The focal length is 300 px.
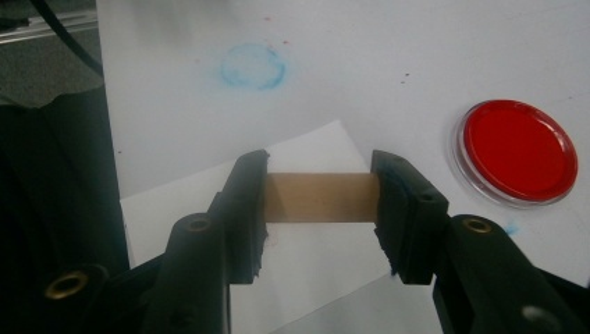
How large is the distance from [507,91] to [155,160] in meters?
0.269

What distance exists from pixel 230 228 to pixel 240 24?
219 mm

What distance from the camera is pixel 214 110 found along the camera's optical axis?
0.695 feet

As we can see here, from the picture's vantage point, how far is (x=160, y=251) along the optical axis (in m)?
0.173

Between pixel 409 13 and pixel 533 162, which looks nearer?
pixel 533 162

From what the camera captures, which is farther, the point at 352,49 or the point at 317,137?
the point at 352,49

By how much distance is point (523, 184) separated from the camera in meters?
0.191

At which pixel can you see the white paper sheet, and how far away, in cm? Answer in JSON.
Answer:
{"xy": [327, 266], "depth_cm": 17.5}

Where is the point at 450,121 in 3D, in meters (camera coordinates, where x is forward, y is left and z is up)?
(0.222, -0.116, 0.034)

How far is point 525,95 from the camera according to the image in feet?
0.780

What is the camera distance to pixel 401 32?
25.5cm

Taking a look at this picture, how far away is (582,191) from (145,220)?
29.0 cm

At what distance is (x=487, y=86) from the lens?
0.238 meters

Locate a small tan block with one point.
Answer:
(317, 199)

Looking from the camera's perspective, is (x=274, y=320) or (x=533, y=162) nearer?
(x=274, y=320)

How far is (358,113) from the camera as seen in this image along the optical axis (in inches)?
8.63

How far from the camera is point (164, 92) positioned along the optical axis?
215mm

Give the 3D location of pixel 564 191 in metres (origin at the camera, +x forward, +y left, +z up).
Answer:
(0.191, -0.172, -0.015)
